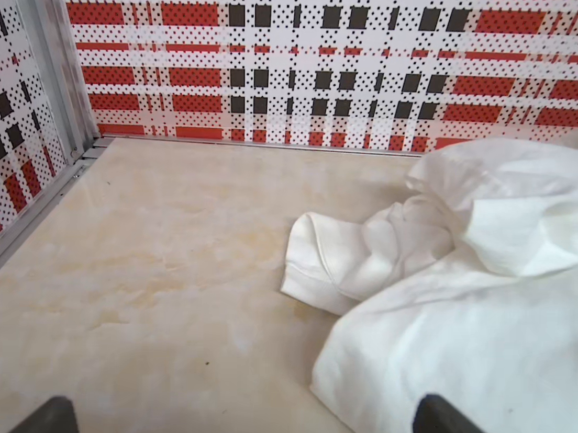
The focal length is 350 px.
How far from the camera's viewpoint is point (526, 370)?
0.16 meters

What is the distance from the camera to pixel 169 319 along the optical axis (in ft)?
0.80

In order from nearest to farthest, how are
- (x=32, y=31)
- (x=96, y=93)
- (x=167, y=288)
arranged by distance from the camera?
1. (x=167, y=288)
2. (x=32, y=31)
3. (x=96, y=93)

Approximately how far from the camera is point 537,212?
0.18 m

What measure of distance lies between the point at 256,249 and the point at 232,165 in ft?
0.46

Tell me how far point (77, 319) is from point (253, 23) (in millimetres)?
358

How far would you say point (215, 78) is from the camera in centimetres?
45.7

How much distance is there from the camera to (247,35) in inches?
16.88

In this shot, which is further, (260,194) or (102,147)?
(102,147)

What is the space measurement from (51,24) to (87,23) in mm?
41

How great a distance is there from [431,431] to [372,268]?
191 mm

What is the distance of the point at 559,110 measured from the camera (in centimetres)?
49.7

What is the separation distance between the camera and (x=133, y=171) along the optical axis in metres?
0.39

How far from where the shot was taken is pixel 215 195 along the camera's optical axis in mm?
363

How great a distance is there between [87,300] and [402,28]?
1.404 ft

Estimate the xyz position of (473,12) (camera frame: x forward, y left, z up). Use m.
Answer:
(0.426, -0.202, 0.214)

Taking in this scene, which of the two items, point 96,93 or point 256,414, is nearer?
point 256,414

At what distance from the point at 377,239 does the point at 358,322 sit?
0.11 meters

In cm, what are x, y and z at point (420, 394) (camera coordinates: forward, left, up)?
(16.8, -5.7, -7.5)

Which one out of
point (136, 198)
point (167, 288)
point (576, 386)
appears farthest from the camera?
point (136, 198)

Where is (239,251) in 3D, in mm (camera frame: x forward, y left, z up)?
(303, 45, -29)

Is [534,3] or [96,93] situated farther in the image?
[96,93]

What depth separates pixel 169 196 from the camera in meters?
0.36
